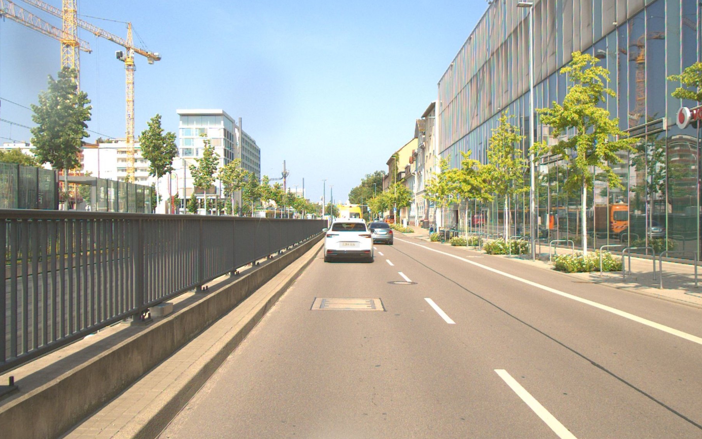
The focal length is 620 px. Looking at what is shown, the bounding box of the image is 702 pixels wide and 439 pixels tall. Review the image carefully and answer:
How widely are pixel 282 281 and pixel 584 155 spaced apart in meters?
11.9

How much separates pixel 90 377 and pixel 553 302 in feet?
31.2

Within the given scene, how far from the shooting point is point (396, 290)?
44.0 ft

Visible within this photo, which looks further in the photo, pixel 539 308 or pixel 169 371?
pixel 539 308

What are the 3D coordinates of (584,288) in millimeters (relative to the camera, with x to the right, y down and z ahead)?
(5530, 1552, 14703)

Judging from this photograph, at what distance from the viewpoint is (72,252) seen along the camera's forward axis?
14.7ft

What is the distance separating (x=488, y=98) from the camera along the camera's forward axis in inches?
1943

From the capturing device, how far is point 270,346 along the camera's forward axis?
7.49m

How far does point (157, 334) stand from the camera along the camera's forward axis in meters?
5.81

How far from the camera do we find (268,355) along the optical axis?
7061mm

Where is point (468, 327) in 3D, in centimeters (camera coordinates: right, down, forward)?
(172, 149, 905)

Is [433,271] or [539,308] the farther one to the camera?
[433,271]

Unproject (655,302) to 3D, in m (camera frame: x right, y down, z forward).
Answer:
(6.01, 1.55, 12.24)

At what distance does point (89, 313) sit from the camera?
4.74 m

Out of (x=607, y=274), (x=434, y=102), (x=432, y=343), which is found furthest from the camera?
(x=434, y=102)

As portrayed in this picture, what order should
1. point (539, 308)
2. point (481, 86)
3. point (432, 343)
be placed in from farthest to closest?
1. point (481, 86)
2. point (539, 308)
3. point (432, 343)

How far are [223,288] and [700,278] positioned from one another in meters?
12.7

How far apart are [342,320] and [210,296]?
2.25 m

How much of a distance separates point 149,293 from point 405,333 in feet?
11.6

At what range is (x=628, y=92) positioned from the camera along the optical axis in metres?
25.1

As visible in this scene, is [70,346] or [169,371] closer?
[70,346]

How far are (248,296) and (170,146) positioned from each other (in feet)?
69.3

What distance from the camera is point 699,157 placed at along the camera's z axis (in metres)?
20.1
